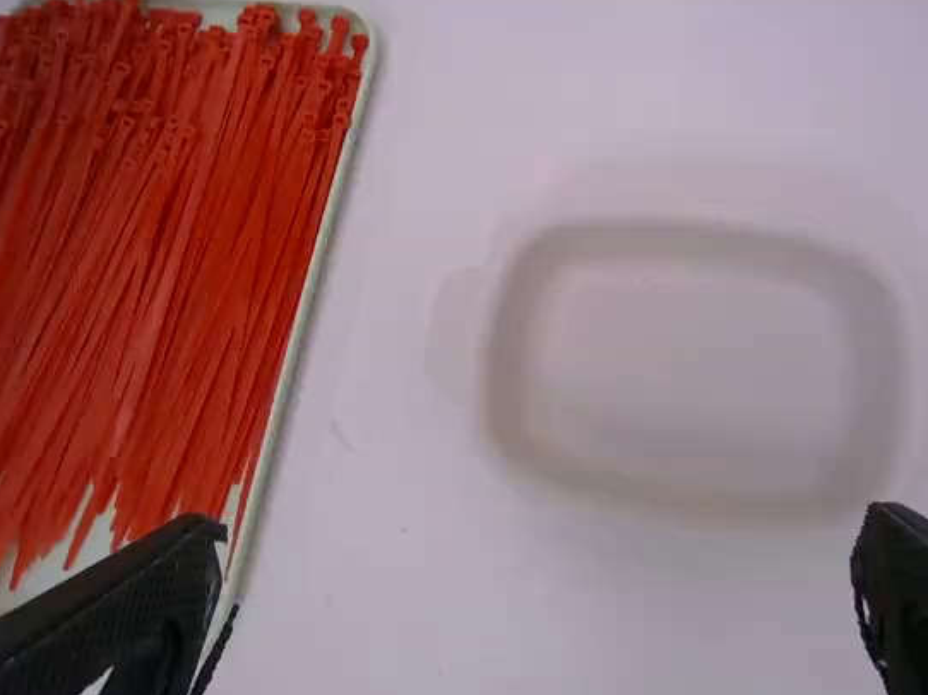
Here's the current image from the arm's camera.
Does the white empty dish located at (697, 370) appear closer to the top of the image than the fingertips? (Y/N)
Y

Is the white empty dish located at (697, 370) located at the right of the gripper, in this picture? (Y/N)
Y

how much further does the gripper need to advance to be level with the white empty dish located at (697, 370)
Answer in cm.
about 21 centimeters

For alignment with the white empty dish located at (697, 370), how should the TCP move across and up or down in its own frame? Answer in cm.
8 centimeters right, 10 centimeters down

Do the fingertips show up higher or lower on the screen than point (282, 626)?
higher

